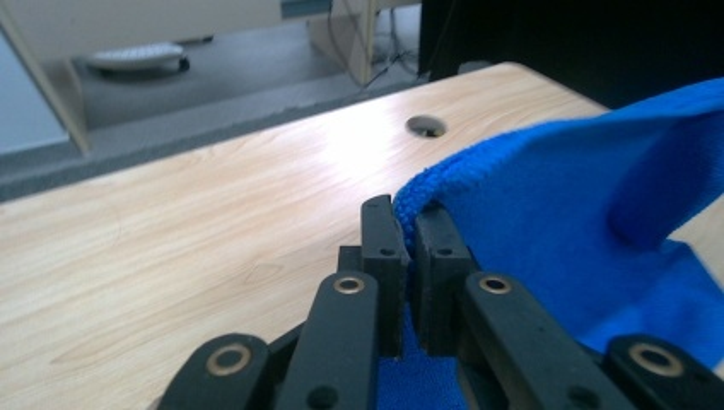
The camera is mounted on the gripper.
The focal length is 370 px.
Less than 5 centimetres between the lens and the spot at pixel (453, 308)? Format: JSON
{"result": false}

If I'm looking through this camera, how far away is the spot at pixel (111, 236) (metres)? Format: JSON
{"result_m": 0.309}

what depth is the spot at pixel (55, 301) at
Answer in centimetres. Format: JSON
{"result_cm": 26.5}

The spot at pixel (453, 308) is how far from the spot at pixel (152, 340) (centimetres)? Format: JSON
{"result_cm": 24.6}

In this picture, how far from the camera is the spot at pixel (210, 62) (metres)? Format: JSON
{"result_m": 1.790}

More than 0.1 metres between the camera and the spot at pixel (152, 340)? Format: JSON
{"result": true}

